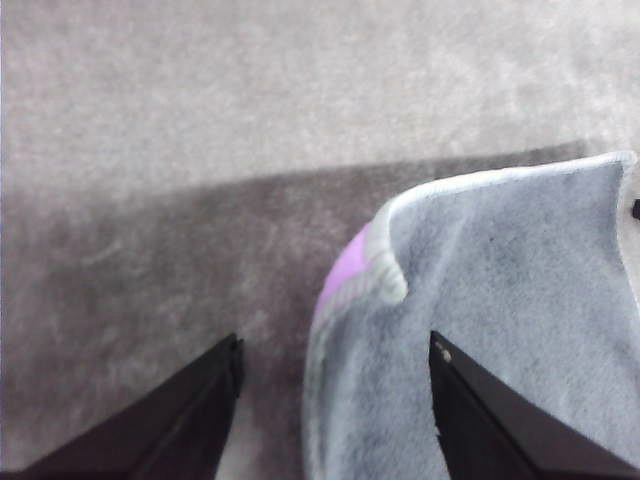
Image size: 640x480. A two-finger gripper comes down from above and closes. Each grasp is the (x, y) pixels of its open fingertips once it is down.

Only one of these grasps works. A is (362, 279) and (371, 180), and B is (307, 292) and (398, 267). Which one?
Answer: B

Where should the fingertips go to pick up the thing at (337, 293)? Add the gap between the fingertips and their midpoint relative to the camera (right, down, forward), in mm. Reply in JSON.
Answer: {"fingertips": [[315, 179], [418, 335]], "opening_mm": 65, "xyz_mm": [12, 7, 151]}

